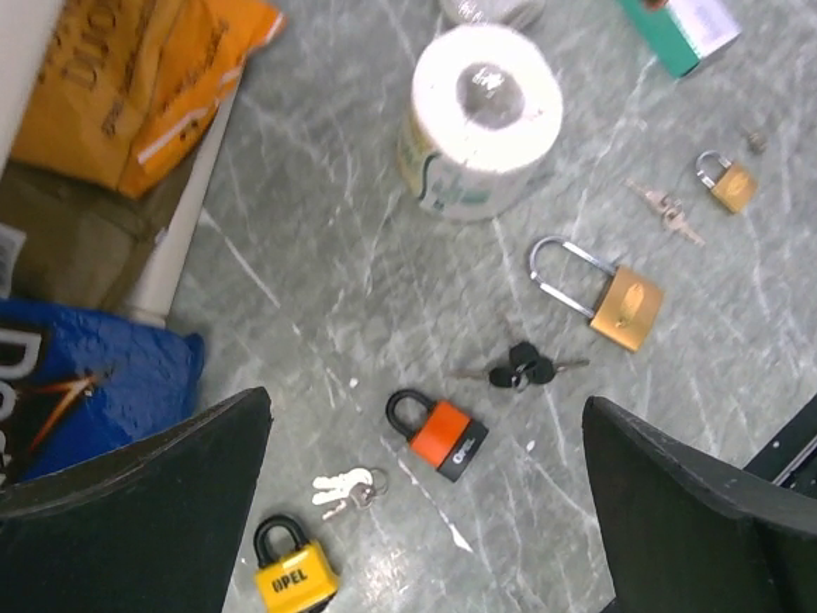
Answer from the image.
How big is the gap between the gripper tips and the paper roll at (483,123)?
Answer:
approximately 249 mm
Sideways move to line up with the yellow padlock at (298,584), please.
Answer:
left: 91 mm
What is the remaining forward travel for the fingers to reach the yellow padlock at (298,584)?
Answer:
approximately 21 mm
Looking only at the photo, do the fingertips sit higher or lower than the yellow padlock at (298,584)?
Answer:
higher
